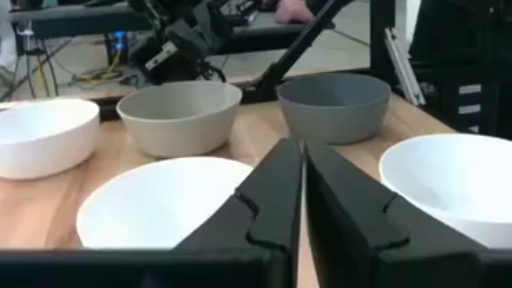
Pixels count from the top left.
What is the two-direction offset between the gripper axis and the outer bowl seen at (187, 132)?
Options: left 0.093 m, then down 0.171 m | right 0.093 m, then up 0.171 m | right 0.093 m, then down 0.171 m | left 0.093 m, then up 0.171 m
left 0.093 m, then down 0.171 m
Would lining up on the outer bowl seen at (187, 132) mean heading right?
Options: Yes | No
No
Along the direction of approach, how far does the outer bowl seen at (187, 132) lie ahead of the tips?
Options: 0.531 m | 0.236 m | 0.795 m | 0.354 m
0.354 m
